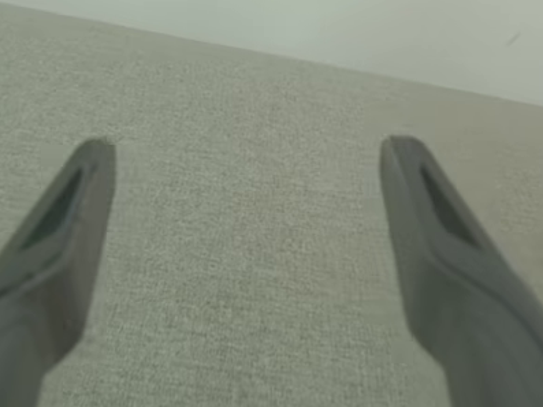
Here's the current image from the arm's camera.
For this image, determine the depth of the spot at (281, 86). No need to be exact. 41 cm
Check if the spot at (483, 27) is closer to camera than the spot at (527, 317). No
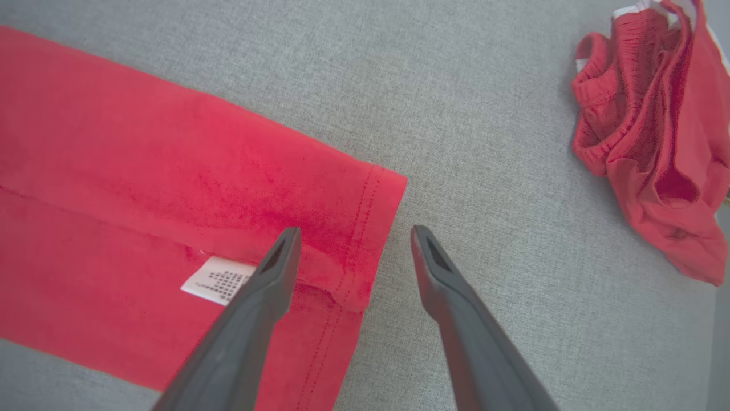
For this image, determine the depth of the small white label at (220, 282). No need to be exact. 12 cm
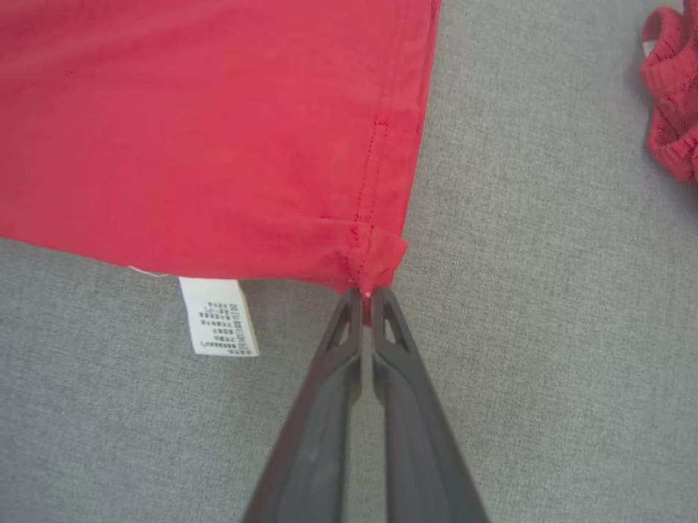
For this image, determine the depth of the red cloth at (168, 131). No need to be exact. 16 cm
